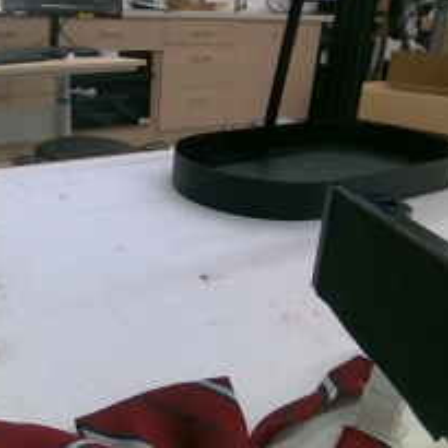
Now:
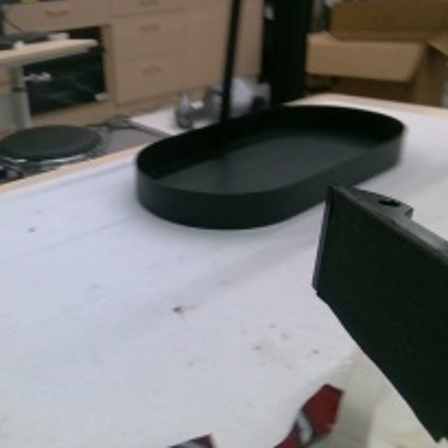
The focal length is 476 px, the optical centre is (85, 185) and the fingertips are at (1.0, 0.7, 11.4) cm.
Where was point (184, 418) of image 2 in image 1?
[200, 366]
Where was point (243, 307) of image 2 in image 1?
[273, 283]
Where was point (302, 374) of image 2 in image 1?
[331, 346]
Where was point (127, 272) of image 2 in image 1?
[155, 241]
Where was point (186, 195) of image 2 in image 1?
[223, 179]
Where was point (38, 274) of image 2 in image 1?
[64, 232]
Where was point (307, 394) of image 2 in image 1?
[335, 363]
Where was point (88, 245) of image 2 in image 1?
[118, 215]
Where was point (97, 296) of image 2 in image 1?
[122, 256]
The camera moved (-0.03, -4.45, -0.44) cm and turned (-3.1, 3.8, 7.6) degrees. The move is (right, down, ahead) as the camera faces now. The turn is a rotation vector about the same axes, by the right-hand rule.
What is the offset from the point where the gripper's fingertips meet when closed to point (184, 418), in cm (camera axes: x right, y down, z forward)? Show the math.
Match in image 1: (200, 366)
Lens distortion: small
Without the rotation = (200, 366) rotated by (3.1, -3.8, -7.6) degrees = (186, 321)
Shift in y = 321 - 418 = -97 px
Pixels from centre = 321 - 185 = 136 px
Depth = (focal length × move down - pixels from centre × move ahead) / shift = (476 × (-4.45) - 136 × (-0.44)) / (-97) = (-2118.2 - (-59.84)) / (-97) = -2058.36 / (-97) = 21.2 cm
Right of the camera = (x - centre x) × depth / focal length = (184 - 85) × 21.2 / 476 = 4.4 cm
Down from the camera = (y - centre y) × depth / focal length = (418 - 185) × 21.2 / 476 = 10.4 cm
From the fingertips = (right, down, depth) - fingertips = (4.4, 10.4, 21.2) - (1.0, 0.7, 11.4) = (3.4, 9.7, 9.8) cm
Would the fingertips close on that exact spot? no
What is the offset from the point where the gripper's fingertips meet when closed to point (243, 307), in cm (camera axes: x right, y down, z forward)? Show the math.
Match in image 1: (273, 283)
Lens distortion: small
Without the rotation = (273, 283) rotated by (3.1, -3.8, -7.6) degrees = (245, 232)
Shift in y = 232 - 307 = -75 px
Pixels from centre = 232 - 185 = 47 px
Depth = (focal length × move down - pixels from centre × move ahead) / shift = (476 × (-4.45) - 47 × (-0.44)) / (-75) = (-2118.2 - (-20.68)) / (-75) = -2097.52 / (-75) = 28.0 cm
Right of the camera = (x - centre x) × depth / focal length = (243 - 85) × 28.0 / 476 = 9.3 cm
Down from the camera = (y - centre y) × depth / focal length = (307 - 185) × 28.0 / 476 = 7.2 cm
From the fingertips = (right, down, depth) - fingertips = (9.3, 7.2, 28.0) - (1.0, 0.7, 11.4) = (8.3, 6.5, 16.6) cm
Would the fingertips close on that exact spot? no
